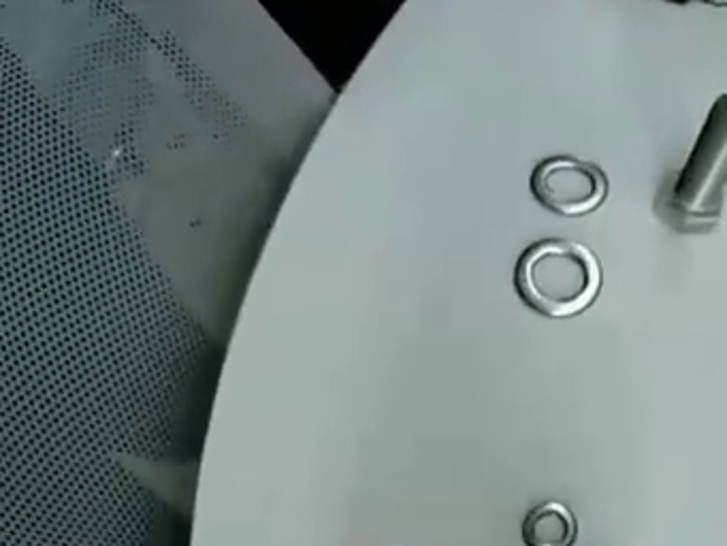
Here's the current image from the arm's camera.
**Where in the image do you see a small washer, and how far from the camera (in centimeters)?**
[546, 530], 12.5cm

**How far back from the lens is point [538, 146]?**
20.8cm

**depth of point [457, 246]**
19.1cm

